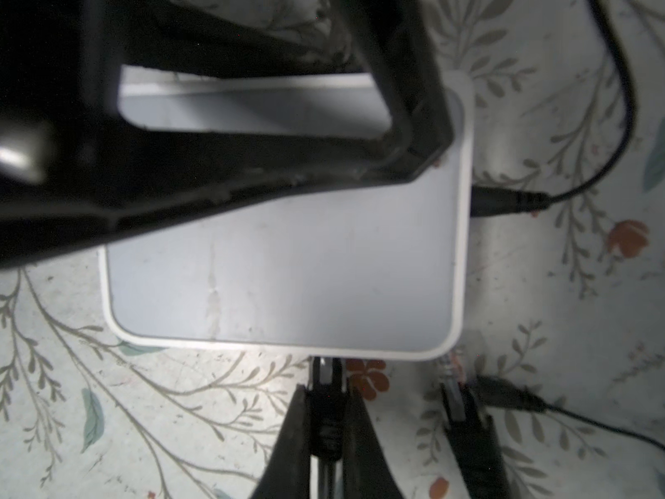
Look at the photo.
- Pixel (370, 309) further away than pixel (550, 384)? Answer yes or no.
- No
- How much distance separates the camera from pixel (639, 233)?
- Roughly 8.9 centimetres
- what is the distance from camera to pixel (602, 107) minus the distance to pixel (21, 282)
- Roughly -2.4 centimetres
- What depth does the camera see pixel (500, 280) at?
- Roughly 9.4 centimetres
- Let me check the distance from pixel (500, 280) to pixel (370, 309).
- Roughly 4.9 centimetres
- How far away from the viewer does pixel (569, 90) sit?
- Roughly 8.5 centimetres
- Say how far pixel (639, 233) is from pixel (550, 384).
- Roughly 5.3 centimetres
